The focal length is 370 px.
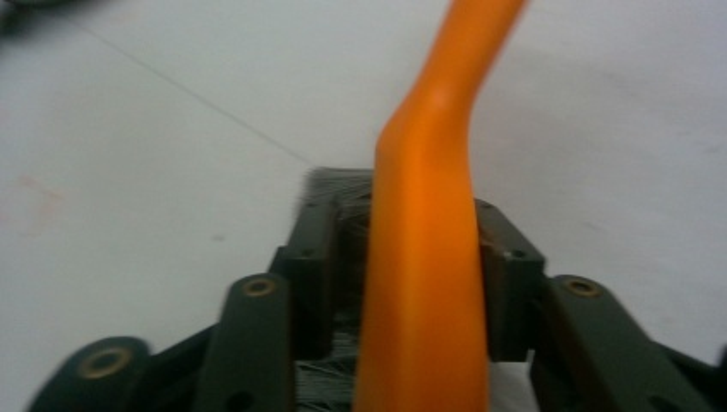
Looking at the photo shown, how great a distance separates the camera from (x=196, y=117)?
189 mm

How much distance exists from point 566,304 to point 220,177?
147mm

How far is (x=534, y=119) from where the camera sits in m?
0.137

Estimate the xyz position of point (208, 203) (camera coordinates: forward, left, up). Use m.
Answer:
(0.164, 0.068, 0.001)

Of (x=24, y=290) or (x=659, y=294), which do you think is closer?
(x=659, y=294)

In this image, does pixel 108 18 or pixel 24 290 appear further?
pixel 108 18

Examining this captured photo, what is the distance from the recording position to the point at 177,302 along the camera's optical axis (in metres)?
0.148

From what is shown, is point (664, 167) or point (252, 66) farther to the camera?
point (252, 66)

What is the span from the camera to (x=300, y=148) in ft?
0.530

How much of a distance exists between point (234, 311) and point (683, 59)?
0.166 meters

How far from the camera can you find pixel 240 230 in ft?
0.502

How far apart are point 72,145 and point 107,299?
105 mm

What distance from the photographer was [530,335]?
0.073 metres

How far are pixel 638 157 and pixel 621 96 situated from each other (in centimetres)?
2.5

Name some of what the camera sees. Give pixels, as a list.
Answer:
- handle [429, 258]

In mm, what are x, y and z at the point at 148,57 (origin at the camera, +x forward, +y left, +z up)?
(223, 129, 89)

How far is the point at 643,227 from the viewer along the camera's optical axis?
0.370ft

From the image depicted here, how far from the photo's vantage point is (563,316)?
62 mm
